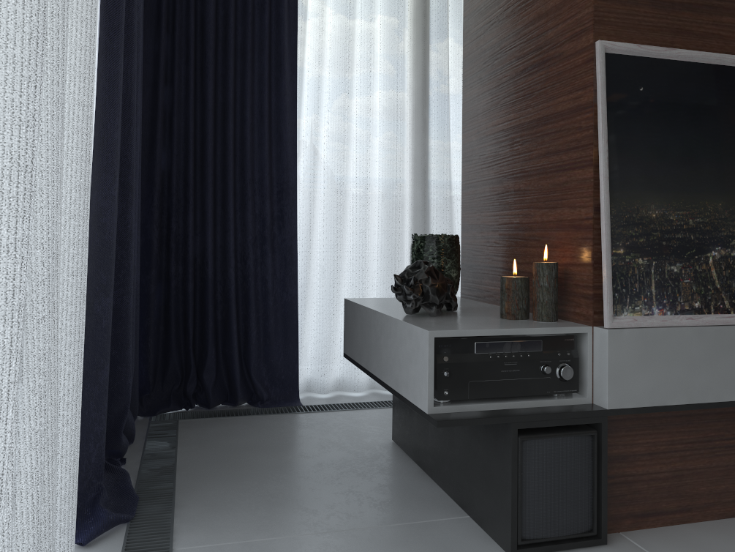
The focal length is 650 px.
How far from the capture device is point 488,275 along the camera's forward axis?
213 cm

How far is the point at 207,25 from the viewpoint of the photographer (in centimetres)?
261

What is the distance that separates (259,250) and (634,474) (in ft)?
5.61

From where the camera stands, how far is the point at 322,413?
2.69 metres

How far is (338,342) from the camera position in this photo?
9.82 ft

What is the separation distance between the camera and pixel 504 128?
78.9 inches

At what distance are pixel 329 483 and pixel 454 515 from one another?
394 millimetres

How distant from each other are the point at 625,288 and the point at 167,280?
6.04ft

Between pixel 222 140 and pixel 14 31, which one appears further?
pixel 222 140

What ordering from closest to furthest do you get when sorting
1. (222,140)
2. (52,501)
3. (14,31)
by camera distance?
1. (14,31)
2. (52,501)
3. (222,140)

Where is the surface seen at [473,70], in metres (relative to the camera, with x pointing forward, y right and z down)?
(2.22, 0.37, -0.72)

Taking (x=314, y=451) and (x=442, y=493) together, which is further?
(x=314, y=451)

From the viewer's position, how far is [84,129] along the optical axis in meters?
1.25

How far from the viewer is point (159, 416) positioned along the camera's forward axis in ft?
8.65

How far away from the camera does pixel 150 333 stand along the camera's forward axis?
2.65 meters

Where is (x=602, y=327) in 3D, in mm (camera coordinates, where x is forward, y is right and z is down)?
(1574, 567, 123)

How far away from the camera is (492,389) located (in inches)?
60.4

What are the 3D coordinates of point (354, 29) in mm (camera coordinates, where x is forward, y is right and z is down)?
(2895, -61, -1133)

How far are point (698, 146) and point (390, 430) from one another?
1.45 m

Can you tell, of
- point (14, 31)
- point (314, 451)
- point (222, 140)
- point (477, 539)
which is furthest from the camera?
point (222, 140)

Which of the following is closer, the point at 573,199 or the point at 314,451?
the point at 573,199

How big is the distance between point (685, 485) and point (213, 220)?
1928mm

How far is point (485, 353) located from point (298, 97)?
67.0 inches
